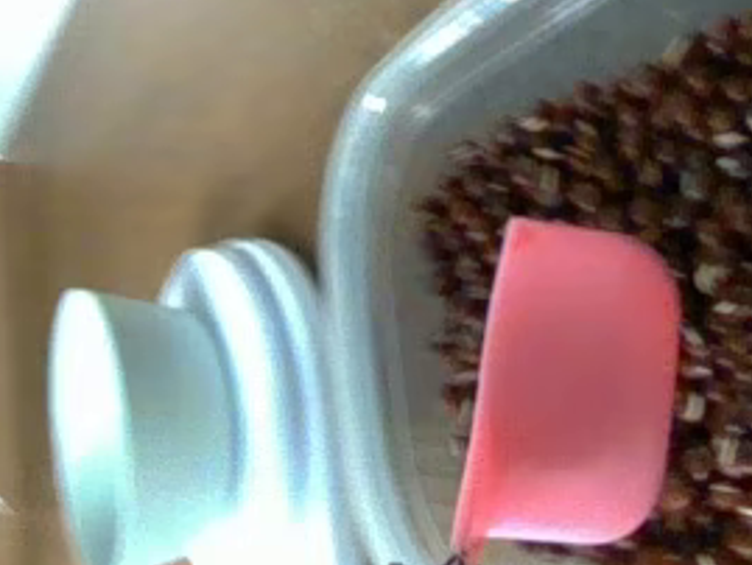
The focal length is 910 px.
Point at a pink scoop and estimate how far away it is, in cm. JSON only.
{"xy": [560, 482], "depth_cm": 10.9}
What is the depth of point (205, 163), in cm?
49.2
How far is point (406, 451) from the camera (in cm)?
19.8
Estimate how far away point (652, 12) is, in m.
0.152
